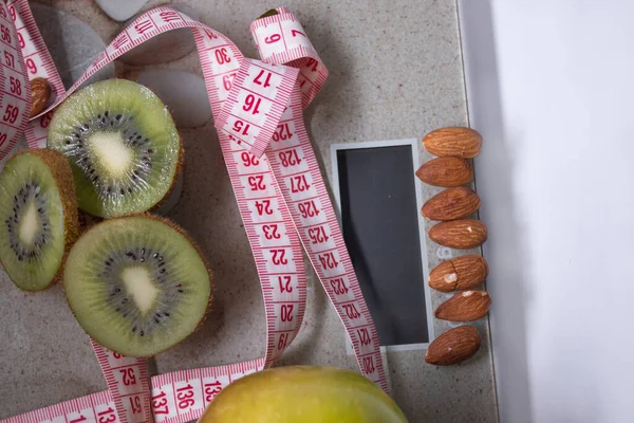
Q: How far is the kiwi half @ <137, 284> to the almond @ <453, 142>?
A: About 129 millimeters.
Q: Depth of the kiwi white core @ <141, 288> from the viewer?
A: About 350 millimeters.
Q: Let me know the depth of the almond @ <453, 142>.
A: About 366 millimeters.
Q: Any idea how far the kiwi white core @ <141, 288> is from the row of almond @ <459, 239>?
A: About 119 millimeters.
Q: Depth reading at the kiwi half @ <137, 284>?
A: About 350 millimeters.
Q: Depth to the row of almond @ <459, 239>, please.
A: About 364 millimeters.
